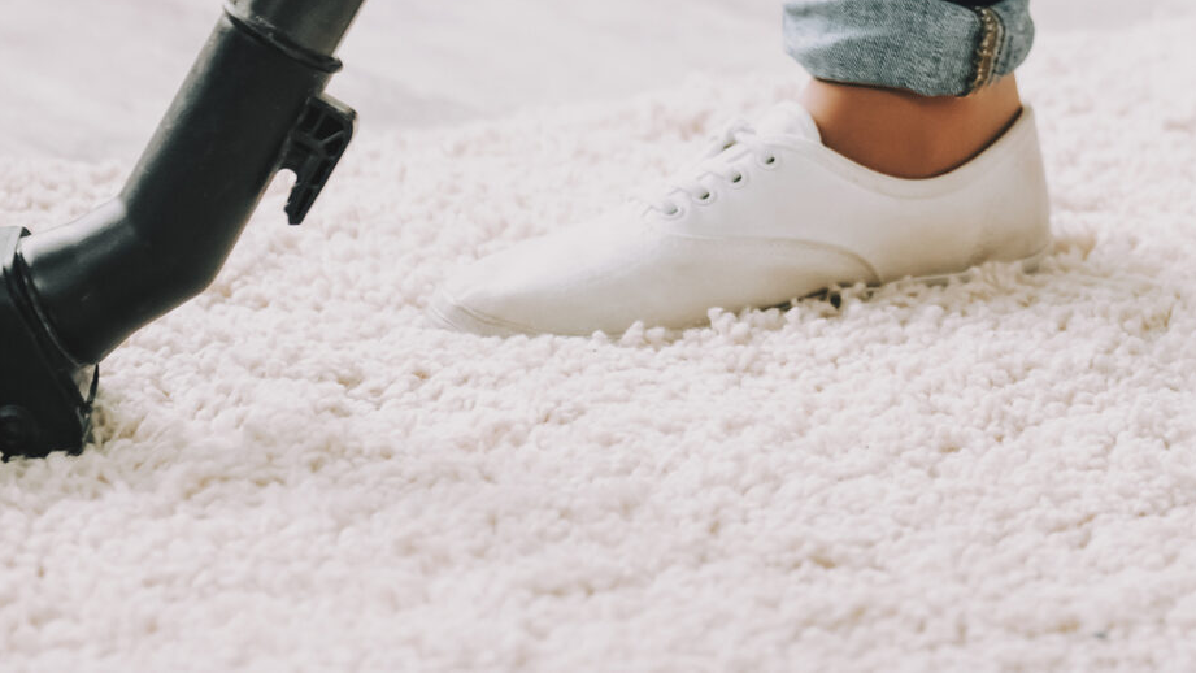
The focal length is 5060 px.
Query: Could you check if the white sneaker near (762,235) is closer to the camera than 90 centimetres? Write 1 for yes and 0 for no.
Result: 0
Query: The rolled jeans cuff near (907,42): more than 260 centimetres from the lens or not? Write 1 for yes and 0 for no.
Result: 0
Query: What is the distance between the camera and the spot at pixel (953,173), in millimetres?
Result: 2069 millimetres.
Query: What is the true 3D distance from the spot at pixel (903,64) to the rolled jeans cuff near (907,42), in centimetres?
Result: 0.9 centimetres.
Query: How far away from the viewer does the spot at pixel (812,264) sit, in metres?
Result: 2.045 metres.
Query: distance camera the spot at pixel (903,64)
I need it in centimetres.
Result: 205.0 centimetres.
